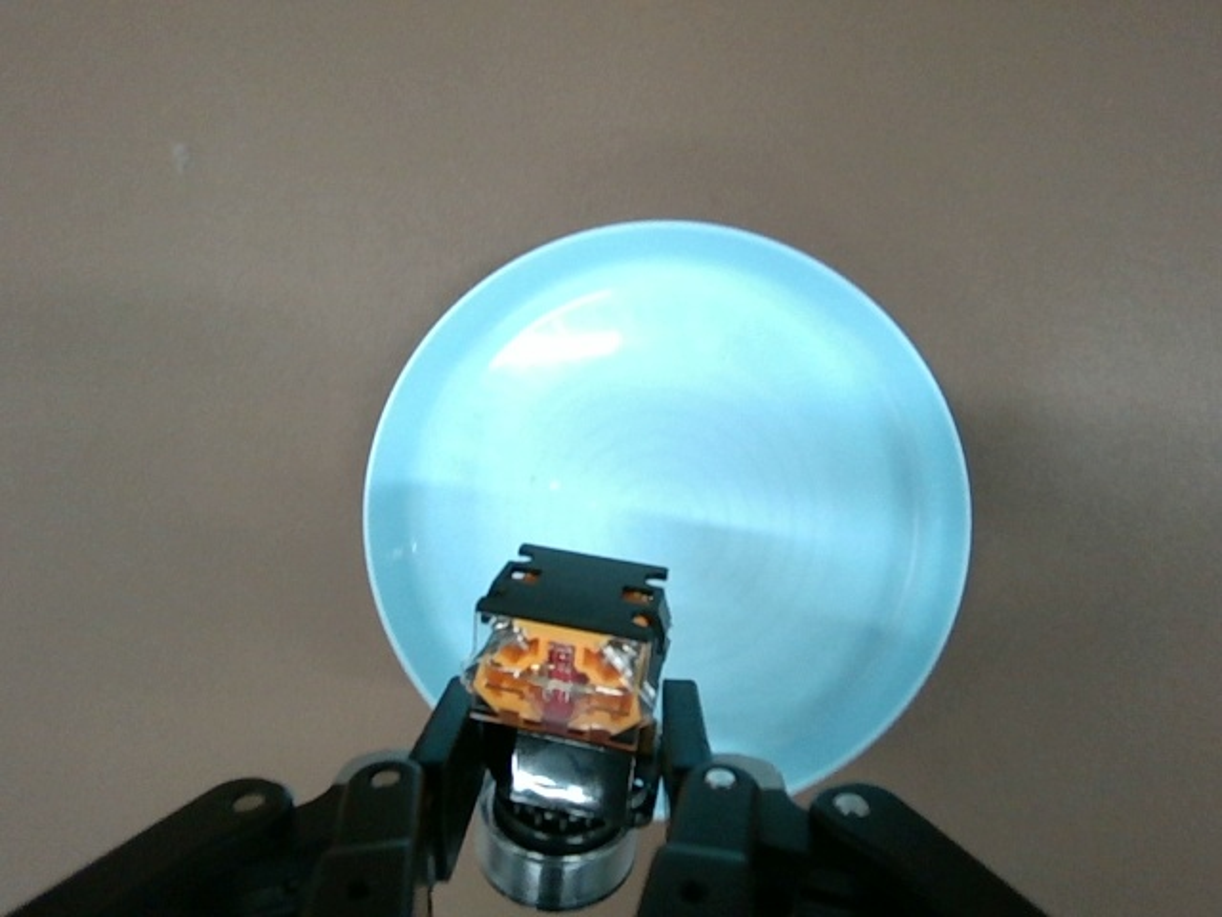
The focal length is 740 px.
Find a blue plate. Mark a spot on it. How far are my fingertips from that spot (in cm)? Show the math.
Where the fingertips would meet: pixel (570, 746), depth ~ 16.4 cm
Blue plate: pixel (676, 396), depth ~ 23.3 cm
Ahead = object depth - fingertip depth = 23.3 - 16.4 = 6.9 cm
Right of the fingertips ~ 2.9 cm
Down from the fingertips ~ -8.4 cm
Straight-line distance = sqrt(ahead**2 + right**2 + down**2) = sqrt(6.9**2 + 2.9**2 + (-8.4)**2) = 11.3 cm
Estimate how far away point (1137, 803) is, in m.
0.242
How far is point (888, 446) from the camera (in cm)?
22.5
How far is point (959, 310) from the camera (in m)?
0.229
